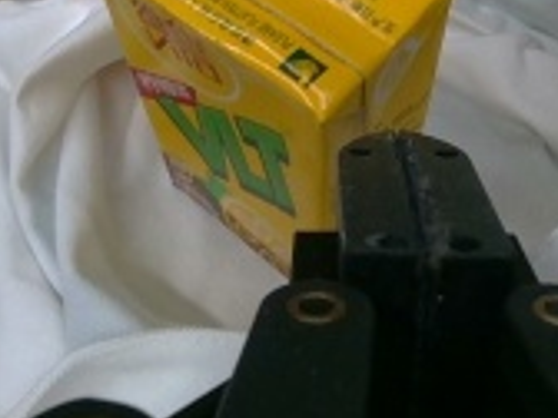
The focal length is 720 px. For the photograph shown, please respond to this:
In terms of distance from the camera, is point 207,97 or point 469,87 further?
point 469,87

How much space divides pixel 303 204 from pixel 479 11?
0.13m

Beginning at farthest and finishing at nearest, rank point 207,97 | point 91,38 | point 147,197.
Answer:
point 147,197 > point 91,38 > point 207,97

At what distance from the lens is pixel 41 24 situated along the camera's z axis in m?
0.23

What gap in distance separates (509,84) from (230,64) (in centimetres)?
12.3

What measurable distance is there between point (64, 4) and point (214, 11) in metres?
0.13

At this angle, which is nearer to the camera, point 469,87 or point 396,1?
point 396,1

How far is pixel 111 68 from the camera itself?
9.07 inches

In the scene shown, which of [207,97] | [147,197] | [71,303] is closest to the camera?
[207,97]

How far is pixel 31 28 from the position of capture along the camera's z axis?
0.23 metres

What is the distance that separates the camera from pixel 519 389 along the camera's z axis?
2.72 inches

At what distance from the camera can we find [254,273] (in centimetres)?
21.5

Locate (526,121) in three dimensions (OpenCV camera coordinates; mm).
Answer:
(78, -28, 220)

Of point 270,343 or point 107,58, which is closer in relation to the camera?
point 270,343

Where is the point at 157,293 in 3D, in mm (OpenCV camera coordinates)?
(-34, 24, 212)

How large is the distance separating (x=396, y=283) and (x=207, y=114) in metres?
0.09

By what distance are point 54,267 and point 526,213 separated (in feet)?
0.44

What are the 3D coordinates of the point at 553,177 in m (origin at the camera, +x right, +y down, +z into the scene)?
(0.085, -0.010, 0.218)

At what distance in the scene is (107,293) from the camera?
0.18 m

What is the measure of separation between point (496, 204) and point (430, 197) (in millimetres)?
138

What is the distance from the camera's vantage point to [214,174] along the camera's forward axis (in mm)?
192

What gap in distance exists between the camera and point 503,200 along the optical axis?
0.714 feet

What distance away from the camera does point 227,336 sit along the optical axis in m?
0.15
